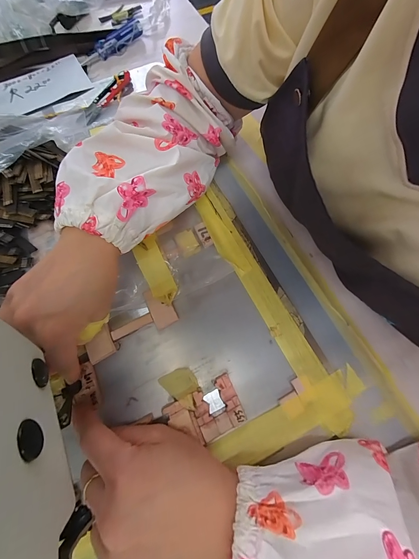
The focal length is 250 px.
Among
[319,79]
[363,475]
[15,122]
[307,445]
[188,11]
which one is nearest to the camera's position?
[319,79]

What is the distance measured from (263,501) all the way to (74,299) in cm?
16.7

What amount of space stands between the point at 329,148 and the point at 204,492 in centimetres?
23.6

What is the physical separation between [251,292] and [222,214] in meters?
0.089

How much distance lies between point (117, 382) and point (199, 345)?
76 mm

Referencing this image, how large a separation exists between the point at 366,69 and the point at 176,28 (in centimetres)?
41.4

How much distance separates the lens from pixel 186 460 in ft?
0.604

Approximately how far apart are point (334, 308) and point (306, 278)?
0.117 feet

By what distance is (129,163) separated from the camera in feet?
0.605

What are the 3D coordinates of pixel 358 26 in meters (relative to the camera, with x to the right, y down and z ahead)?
(0.089, -0.152, 0.130)

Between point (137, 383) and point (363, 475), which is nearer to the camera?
point (363, 475)

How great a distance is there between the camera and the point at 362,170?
0.169m

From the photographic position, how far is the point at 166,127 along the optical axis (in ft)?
0.608

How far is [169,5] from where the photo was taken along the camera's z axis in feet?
1.171

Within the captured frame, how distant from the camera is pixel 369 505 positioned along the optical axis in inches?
6.47

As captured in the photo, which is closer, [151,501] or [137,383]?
[151,501]

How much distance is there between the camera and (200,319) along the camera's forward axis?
245mm

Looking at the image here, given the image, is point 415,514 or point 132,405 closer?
point 415,514

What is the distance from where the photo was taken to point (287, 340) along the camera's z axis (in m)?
0.242

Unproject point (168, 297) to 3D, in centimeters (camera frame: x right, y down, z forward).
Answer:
(-3.9, 1.2, 23.3)

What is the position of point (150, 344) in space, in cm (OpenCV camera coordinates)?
(-5.6, 5.4, 23.7)

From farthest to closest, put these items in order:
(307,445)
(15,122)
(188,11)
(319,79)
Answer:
(188,11) → (15,122) → (307,445) → (319,79)

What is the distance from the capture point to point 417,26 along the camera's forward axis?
114 mm
